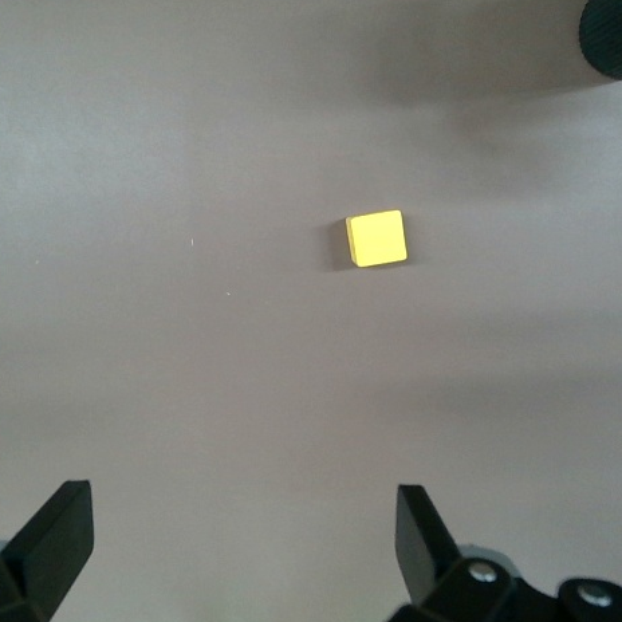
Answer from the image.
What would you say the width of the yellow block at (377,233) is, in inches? 2.2 in.
